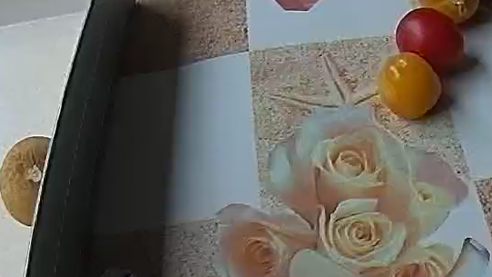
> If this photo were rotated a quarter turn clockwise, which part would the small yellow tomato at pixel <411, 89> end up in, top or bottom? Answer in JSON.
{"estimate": "bottom"}
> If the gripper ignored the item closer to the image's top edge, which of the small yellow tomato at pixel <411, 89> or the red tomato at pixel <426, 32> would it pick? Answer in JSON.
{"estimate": "the small yellow tomato"}
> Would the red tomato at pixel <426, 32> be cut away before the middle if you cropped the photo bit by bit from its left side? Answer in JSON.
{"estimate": "no"}
